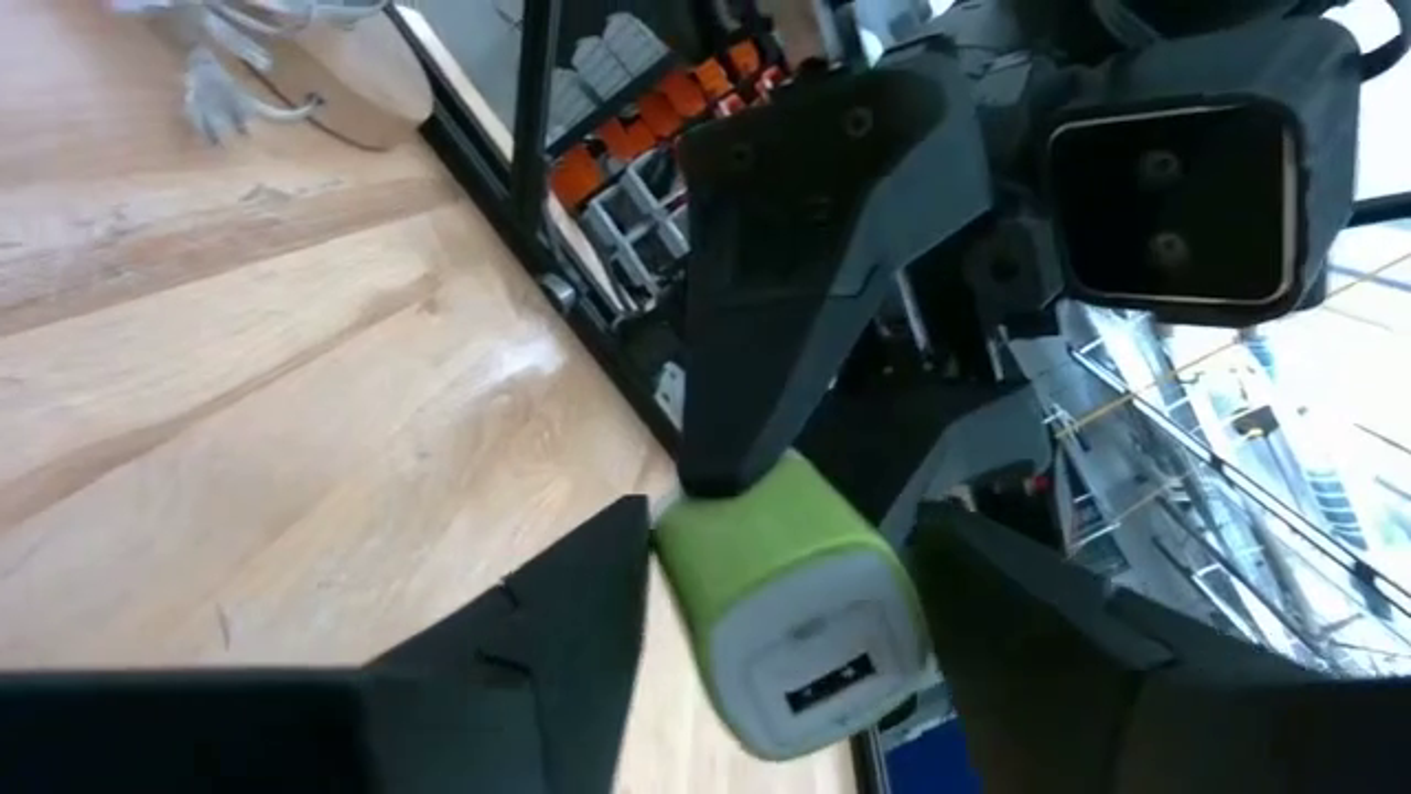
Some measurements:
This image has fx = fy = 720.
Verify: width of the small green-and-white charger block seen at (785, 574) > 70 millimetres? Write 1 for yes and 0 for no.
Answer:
0
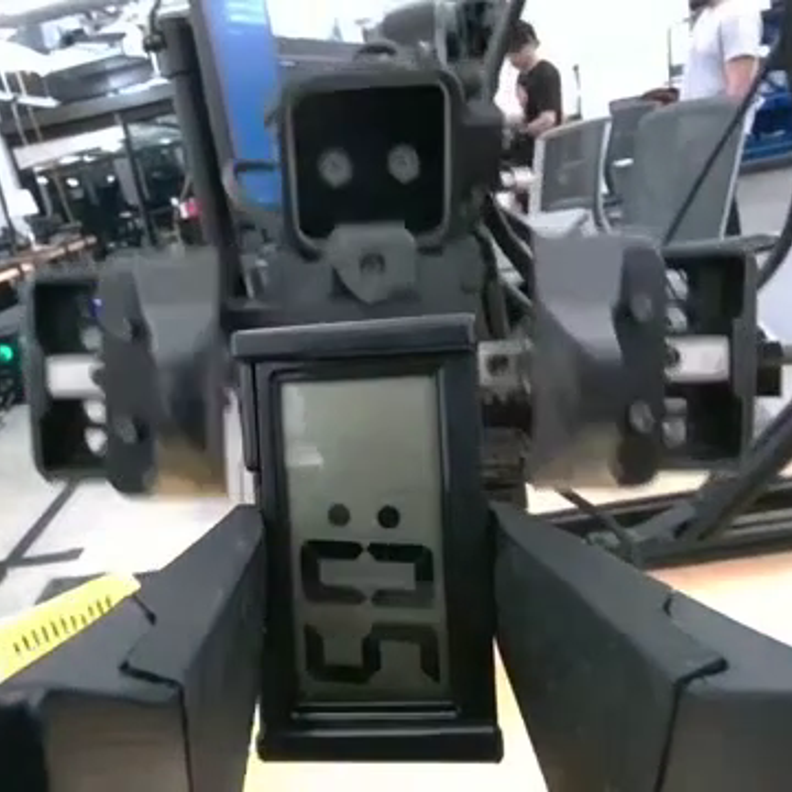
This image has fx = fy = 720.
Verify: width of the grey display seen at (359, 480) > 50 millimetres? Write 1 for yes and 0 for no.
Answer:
0
